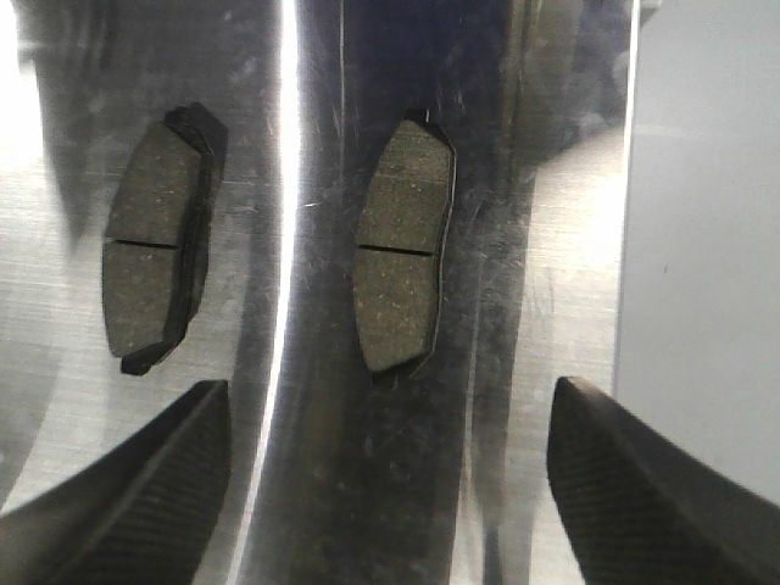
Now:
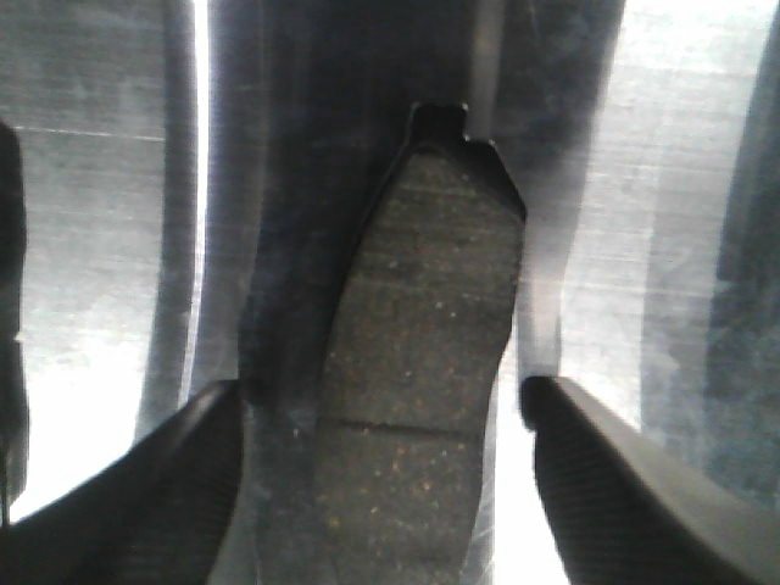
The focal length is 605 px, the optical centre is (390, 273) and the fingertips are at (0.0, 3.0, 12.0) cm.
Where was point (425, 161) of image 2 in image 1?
[407, 122]
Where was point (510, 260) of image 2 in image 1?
[443, 163]
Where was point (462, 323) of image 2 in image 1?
[423, 194]
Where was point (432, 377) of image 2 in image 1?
[409, 222]
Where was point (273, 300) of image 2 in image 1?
[339, 202]
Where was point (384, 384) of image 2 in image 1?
[387, 226]
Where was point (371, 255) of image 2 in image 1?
[383, 162]
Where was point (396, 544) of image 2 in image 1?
[391, 316]
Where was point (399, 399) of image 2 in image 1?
[394, 233]
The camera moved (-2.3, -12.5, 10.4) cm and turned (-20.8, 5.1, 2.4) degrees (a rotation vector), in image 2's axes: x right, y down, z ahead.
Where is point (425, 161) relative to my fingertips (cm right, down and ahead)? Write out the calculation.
Match in image 1: (407, 122)
Lens distortion: small
Corrected for the turn = (407, 122) rotated by (20.8, -5.1, -2.4) degrees = (338, -148)
Shift in y = -148 − 161 = -309 px
Pixels from centre = -148 − 273 = -421 px
Depth = (focal length × move down − pixels from centre × move ahead) / shift = (605 × (-12.5) − (-421) × 10.4) / (-309) = (-7562.5 − (-4378.4)) / (-309) = -3184.1 / (-309) = 10.3 cm
Right of the camera = (x − centre x) × depth / focal length = (425 − 390) × 10.3 / 605 = 0.6 cm
Down from the camera = (y − centre y) × depth / focal length = (161 − 273) × 10.3 / 605 = -1.9 cm
From the fingertips = (right, down, depth) − fingertips = (0.6, -1.9, 10.3) − (0.0, 3.0, 12.0) = (0.6, -4.9, -1.7) cm
Between the fingers? no
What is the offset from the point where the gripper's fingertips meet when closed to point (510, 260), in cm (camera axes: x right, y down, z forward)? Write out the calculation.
Match in image 1: (443, 163)
Lens distortion: small
Corrected for the turn = (443, 163) rotated by (20.8, -5.1, -2.4) degrees = (382, -93)
Shift in y = -93 − 260 = -353 px
Pixels from centre = -93 − 273 = -366 px
Depth = (focal length × move down − pixels from centre × move ahead) / shift = (605 × (-12.5) − (-366) × 10.4) / (-353) = (-7562.5 − (-3806.4)) / (-353) = -3756.1 / (-353) = 10.6 cm
Right of the camera = (x − centre x) × depth / focal length = (510 − 390) × 10.6 / 605 = 2.1 cm
Down from the camera = (y − centre y) × depth / focal length = (260 − 273) × 10.6 / 605 = -0.2 cm
From the fingertips = (right, down, depth) − fingertips = (2.1, -0.2, 10.6) − (0.0, 3.0, 12.0) = (2.1, -3.2, -1.4) cm
Between the fingers? no
